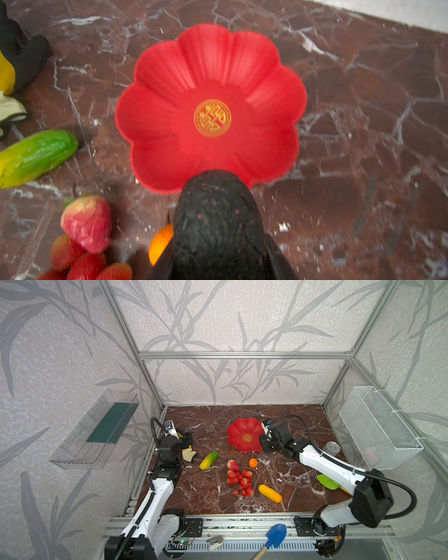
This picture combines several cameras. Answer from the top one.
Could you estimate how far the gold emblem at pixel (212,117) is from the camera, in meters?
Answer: Estimated at 0.279 m.
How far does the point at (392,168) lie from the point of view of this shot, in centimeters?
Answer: 25.4 cm from the camera.
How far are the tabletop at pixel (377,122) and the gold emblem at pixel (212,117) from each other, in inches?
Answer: My estimate is 10.2 in.
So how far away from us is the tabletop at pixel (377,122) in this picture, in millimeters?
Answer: Looks like 274 mm.
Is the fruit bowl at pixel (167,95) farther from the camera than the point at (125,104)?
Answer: yes
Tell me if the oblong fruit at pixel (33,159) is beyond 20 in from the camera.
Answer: no
